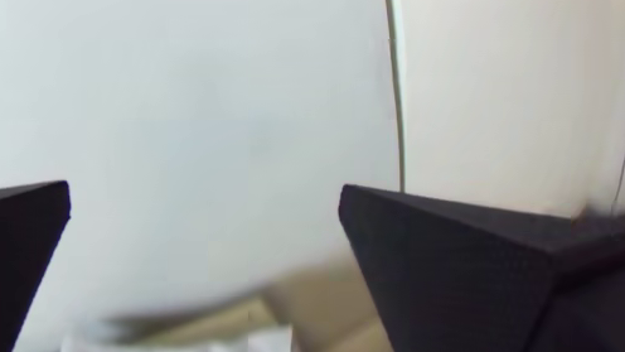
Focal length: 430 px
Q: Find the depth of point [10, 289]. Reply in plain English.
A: Close to 2.7 inches.
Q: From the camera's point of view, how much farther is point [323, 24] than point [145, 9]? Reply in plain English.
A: 3.9 inches behind.
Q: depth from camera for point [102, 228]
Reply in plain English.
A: The depth is 17.5 inches.
